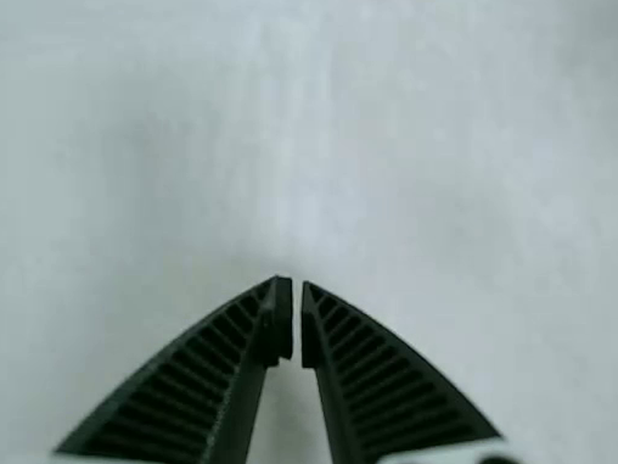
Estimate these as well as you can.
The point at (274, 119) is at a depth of 16.5 cm.
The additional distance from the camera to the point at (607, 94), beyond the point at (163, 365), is 3.7 cm.
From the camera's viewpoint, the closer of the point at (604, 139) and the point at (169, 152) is the point at (604, 139).
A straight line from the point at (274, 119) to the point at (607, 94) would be 9.0 cm long.
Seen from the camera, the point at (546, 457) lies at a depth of 12.7 cm.
